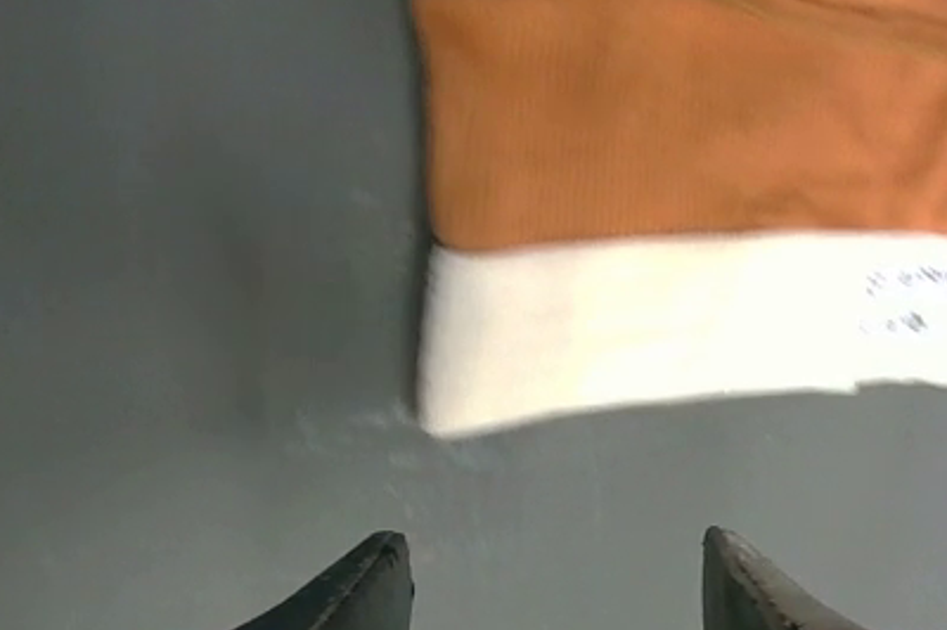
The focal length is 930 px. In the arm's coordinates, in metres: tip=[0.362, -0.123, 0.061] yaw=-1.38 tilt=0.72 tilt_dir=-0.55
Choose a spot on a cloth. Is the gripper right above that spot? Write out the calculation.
Cloth: at (780, 126)
Spot straight below the gripper: (437, 460)
Offset right in the image ≈ 0.078 m
Offset up in the image ≈ 0.062 m
Image right, in the arm's axes = (cos(yaw), sin(yaw)) = (cos(-1.38), sin(-1.38)) = (0.190, -0.982)
Image up, in the arm's axes = (-sin(yaw), cos(yaw)) = (0.982, 0.190)
Move = offset right × image right + offset up × image up = 0.078 × (0.190, -0.982) + 0.062 × (0.982, 0.190) = (0.076, -0.065) m
Goal = tip + move = (0.362, -0.123) + (0.076, -0.065) = (0.438, -0.188) m
Distance to move = √(0.076² + (-0.065)²) = 0.100 m
Lined up (within 0.02 m)? 0.100 ≥ 0.02, so no
